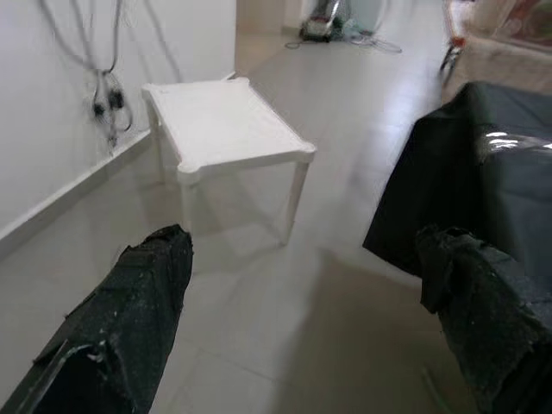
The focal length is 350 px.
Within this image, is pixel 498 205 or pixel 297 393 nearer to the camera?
pixel 498 205

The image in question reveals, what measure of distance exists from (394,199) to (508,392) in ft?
2.644

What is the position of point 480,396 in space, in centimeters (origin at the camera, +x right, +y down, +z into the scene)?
(4.2, 3.9, 7.2)

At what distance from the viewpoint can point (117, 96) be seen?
1287 mm

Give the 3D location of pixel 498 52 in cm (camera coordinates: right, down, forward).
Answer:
(53.7, -37.1, 83.8)

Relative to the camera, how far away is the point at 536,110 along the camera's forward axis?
51.9 centimetres

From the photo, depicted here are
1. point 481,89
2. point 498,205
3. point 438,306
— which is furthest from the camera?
point 481,89

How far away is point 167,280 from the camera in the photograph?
8.4 cm

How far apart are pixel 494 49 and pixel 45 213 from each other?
54.58 inches

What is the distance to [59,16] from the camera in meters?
0.993

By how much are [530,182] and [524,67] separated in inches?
25.72

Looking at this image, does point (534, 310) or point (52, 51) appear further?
point (52, 51)

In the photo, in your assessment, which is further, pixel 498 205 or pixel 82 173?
pixel 82 173

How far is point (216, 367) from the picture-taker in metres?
0.898

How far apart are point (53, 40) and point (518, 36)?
1.229 m

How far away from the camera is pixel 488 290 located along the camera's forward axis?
7.2cm

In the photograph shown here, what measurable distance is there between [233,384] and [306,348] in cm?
21.3

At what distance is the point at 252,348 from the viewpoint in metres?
0.942

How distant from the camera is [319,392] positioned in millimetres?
879

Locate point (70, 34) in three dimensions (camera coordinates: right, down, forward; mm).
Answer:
(-606, -514, 1043)

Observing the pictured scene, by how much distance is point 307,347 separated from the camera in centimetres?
95.9

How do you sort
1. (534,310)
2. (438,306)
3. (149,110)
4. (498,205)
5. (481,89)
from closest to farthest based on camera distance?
(534,310)
(438,306)
(498,205)
(481,89)
(149,110)

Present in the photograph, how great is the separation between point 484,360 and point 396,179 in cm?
78.2
